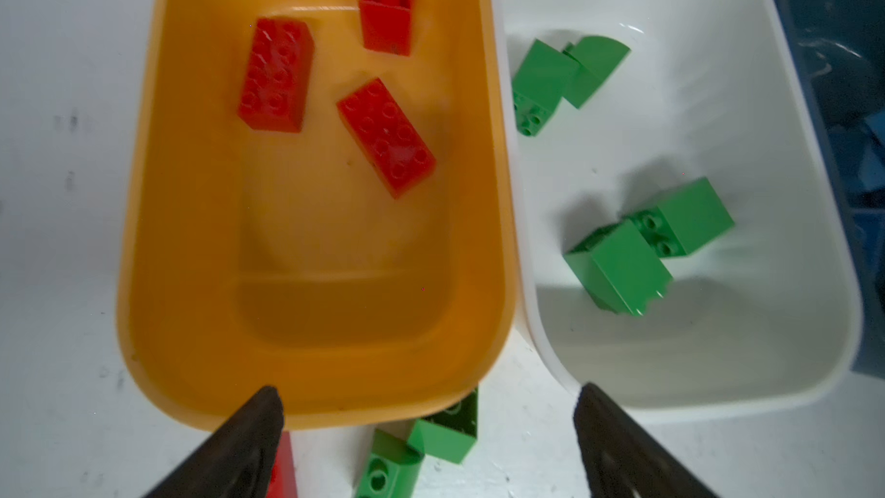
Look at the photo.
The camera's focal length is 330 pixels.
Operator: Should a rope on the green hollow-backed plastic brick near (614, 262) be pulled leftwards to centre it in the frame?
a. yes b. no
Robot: a
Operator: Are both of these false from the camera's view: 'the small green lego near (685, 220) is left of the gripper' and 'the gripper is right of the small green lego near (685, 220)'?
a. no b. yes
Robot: b
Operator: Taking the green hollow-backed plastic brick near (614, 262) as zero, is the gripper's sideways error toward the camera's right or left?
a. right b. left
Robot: b
